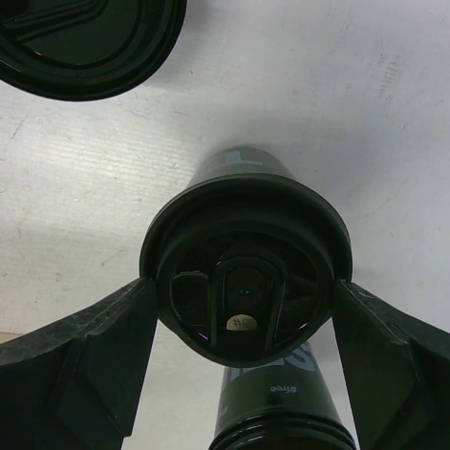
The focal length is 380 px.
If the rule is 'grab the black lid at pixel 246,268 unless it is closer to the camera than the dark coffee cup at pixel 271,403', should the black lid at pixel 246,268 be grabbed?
no
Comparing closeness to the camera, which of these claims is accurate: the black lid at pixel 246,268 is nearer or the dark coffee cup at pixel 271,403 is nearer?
the black lid is nearer
